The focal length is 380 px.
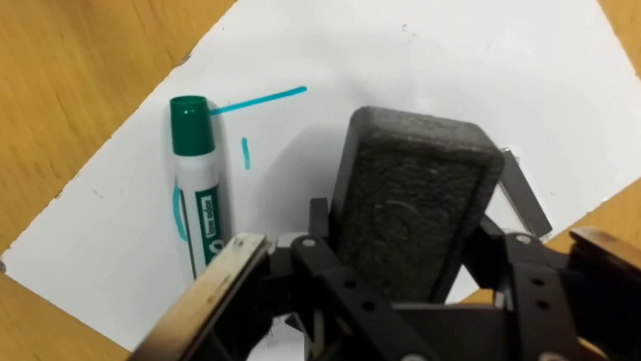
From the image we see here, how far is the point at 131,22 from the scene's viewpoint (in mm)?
166

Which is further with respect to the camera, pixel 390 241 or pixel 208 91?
pixel 208 91

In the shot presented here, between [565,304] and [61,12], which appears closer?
[565,304]

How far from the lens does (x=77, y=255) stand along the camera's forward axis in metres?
0.208

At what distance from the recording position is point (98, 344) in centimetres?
23.3

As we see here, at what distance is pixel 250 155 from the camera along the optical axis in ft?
0.623

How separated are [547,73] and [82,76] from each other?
21.3cm

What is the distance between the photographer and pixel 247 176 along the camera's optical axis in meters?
0.194

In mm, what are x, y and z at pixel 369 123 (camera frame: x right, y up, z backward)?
(16, 19, -128)

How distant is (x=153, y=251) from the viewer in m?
0.208

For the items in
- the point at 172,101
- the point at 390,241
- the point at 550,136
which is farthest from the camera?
the point at 550,136

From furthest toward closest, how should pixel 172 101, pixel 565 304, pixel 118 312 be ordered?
pixel 118 312 → pixel 172 101 → pixel 565 304

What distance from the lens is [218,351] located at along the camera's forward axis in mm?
82

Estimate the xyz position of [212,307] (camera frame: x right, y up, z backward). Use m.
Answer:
(-0.026, -0.030, -0.092)

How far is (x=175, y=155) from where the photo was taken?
0.169m

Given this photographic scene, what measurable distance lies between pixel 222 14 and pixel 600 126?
188 mm

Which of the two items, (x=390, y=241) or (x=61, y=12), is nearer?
(x=390, y=241)

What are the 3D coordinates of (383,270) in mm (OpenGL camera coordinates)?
(24, -34, -143)

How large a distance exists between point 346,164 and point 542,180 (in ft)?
0.405

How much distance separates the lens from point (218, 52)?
171 mm

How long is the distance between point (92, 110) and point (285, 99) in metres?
0.090

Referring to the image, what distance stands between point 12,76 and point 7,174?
0.049 m

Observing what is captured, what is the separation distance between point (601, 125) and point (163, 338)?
21.2 cm
